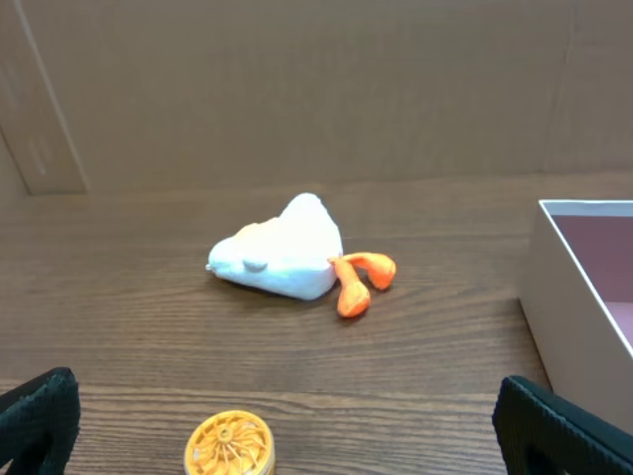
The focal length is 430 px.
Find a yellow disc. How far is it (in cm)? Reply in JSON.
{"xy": [231, 441], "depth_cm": 24.6}
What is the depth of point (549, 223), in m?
0.288
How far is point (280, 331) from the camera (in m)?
0.356
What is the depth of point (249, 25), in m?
0.522
